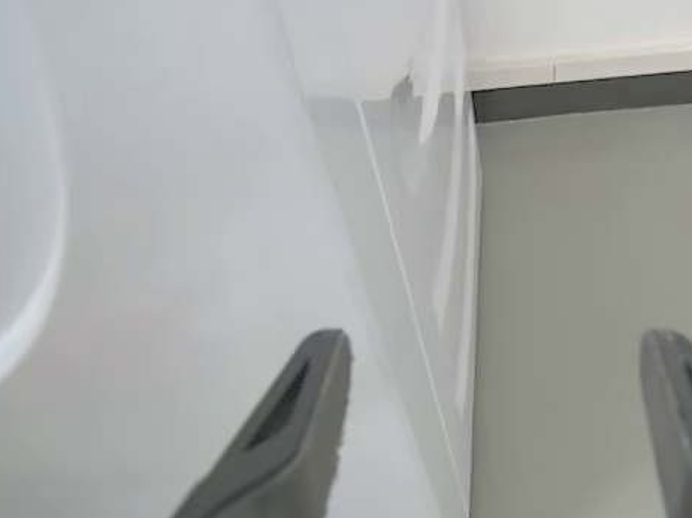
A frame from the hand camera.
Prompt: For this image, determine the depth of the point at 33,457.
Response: About 0.398 metres.

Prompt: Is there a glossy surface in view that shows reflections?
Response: Yes, the side of the pale object in the middle is shiny and reflective.

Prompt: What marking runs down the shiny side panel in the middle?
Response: A thin, pale straight line

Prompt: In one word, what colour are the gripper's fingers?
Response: Grey

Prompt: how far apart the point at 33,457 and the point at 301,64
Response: About 0.273 metres.

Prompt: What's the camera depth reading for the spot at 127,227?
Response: About 0.271 metres.

